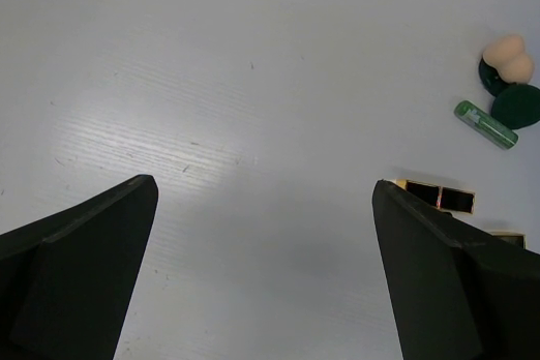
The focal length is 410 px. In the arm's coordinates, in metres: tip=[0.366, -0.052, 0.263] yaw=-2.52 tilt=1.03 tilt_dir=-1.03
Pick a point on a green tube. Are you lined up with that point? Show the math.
Green tube: at (468, 112)
Spot straight below the gripper: (234, 195)
Gap right in the image ≈ 0.235 m
Gap up in the image ≈ 0.088 m
Image right, in the arm's axes = (cos(yaw), sin(yaw)) = (cos(-2.52), sin(-2.52)) = (-0.813, -0.582)
Image up, in the arm's axes = (-sin(yaw), cos(yaw)) = (0.582, -0.813)
Move = gap right × image right + gap up × image up = 0.235 × (-0.813, -0.582) + 0.088 × (0.582, -0.813) = (-0.140, -0.208) m
Target = tip + move = (0.366, -0.052) + (-0.140, -0.208) = (0.226, -0.260) m
Length of the move = √((-0.140)² + (-0.208)²) = 0.251 m
Lined up (within 0.02 m)? 0.251 ≥ 0.02, so no
